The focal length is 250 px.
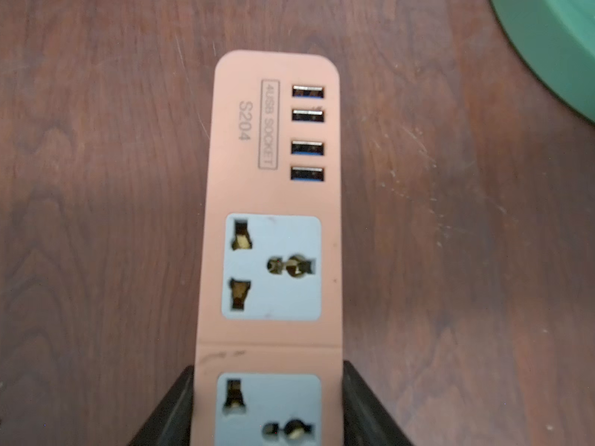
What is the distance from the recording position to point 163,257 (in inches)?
4.21

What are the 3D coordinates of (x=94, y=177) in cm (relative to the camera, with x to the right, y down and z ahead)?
(-9.6, -2.0, 10.8)

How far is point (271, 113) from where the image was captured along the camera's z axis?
0.275ft

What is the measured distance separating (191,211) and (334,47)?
11.0 centimetres

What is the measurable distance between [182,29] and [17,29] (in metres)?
0.083

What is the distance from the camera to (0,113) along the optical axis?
0.106 metres

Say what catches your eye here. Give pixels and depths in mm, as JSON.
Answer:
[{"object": "salmon-pink rectangular plastic power strip", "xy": [271, 185], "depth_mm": 79}]

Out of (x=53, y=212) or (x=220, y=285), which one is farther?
(x=53, y=212)

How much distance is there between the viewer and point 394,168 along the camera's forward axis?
5.14 inches

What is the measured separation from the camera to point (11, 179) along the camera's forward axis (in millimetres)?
102

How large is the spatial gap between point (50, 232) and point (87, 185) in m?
0.026

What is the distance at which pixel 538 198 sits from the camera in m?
0.139

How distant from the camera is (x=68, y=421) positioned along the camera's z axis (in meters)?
0.092

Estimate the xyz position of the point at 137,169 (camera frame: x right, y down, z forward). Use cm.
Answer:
(-7.7, -2.4, 11.1)

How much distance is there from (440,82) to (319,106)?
93 mm

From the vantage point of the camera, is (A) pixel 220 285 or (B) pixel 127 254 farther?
(B) pixel 127 254

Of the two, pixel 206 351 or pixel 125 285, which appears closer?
pixel 206 351

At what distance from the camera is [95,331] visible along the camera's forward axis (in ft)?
0.322
